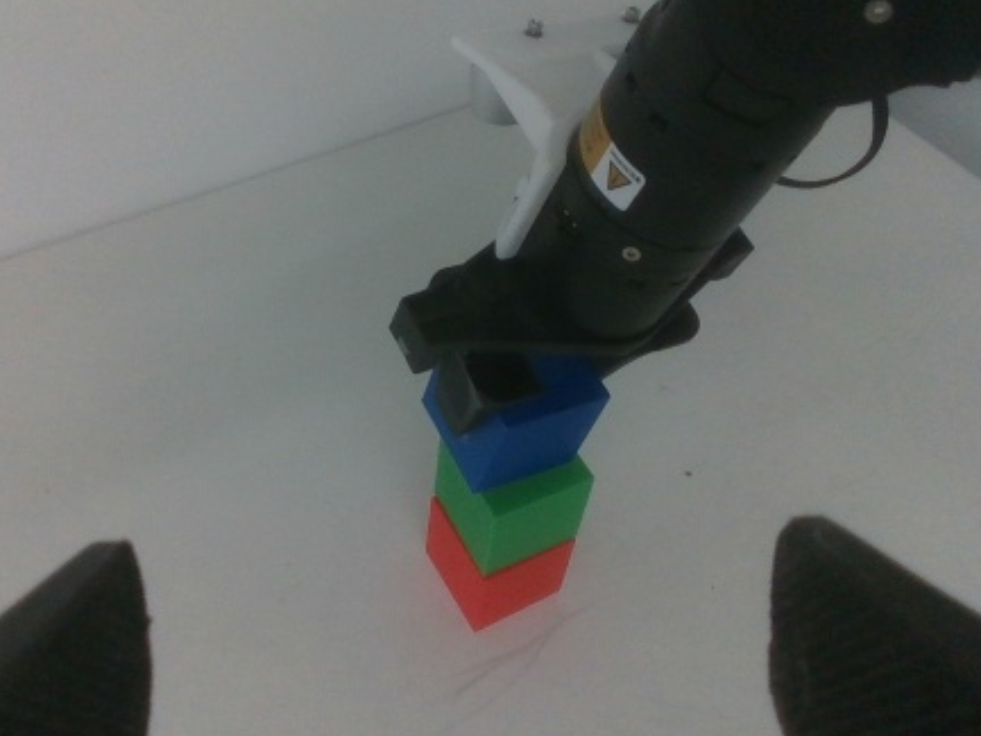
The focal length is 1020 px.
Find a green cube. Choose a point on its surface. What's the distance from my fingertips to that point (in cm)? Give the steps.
Where the fingertips would meet: pixel (468, 609), depth ≈ 11.9 cm
Green cube: pixel (517, 519), depth ≈ 43.3 cm
Ahead = object depth − fingertip depth = 43.3 − 11.9 = 31.4 cm
Right of the fingertips ≈ 3.1 cm
Down from the fingertips ≈ 4.4 cm
Total distance = √(ahead² + right² + down²) = √(31.4² + 3.1² + 4.4²) = 31.9 cm
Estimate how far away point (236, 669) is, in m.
0.493
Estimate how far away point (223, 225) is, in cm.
71.3
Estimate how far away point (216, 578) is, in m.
0.526
